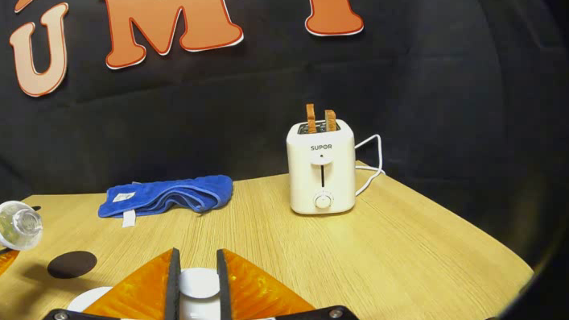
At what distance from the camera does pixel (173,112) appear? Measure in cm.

61.4 cm from the camera.

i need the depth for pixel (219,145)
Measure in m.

Around 0.666 m.

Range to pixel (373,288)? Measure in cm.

Close to 27.6 cm.

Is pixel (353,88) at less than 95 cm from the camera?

Yes.

